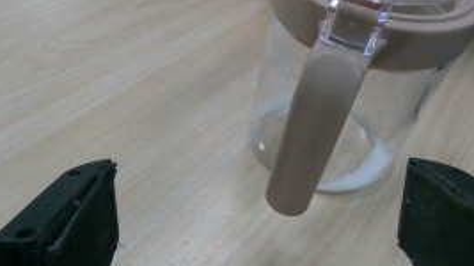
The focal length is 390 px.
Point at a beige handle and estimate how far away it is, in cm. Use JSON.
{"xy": [332, 77], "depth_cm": 11.5}
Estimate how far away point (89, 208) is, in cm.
8.0
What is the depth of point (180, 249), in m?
0.164
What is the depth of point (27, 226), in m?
0.065
